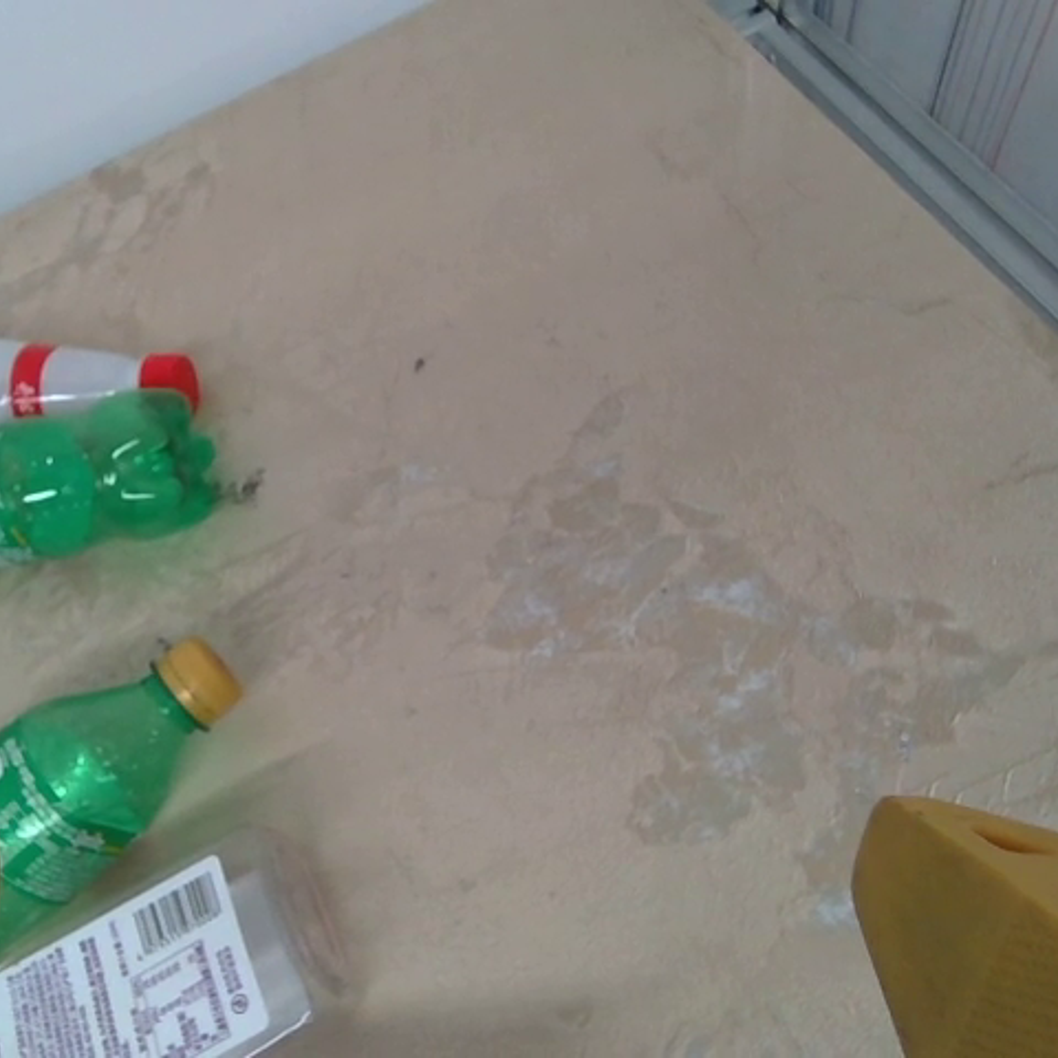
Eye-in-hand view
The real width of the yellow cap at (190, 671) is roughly 0.019 m.
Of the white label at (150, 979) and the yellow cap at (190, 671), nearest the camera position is the white label.
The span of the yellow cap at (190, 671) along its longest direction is 0.029 m.
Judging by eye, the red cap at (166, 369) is 0.388 m from the camera.
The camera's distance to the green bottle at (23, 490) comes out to 0.340 m.
